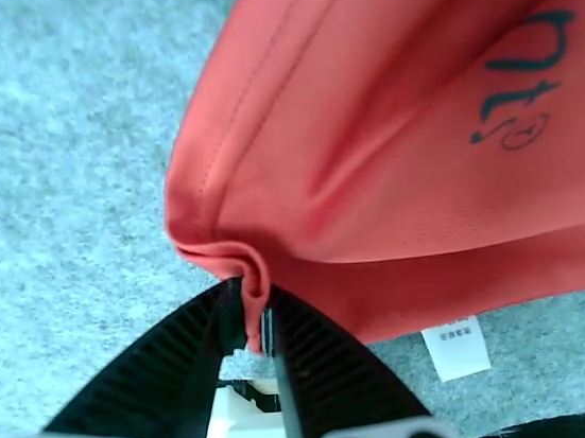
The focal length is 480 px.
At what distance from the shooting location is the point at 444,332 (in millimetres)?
175

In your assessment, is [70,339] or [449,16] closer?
[449,16]

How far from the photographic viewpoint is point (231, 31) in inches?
3.84

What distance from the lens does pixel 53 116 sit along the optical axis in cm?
11.3

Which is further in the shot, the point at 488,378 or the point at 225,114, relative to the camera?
the point at 488,378

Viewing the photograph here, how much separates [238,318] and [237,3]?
0.073 meters

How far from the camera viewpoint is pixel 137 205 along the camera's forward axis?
0.429ft

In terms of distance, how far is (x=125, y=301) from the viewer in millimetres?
155

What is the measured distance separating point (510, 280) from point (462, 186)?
42 millimetres

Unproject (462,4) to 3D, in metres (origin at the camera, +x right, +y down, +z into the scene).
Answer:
(0.034, -0.043, 0.099)

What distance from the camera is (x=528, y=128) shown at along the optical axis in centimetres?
11.7

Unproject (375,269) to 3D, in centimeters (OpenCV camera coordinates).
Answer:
(2.5, 1.5, 14.5)

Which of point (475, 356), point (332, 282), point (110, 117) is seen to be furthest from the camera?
point (475, 356)

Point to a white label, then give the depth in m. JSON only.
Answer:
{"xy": [457, 347], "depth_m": 0.180}

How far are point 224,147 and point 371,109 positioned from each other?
0.035 meters

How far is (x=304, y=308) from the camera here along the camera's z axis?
0.386 feet

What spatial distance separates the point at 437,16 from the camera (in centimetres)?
9.9

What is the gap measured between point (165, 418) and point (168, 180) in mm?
58
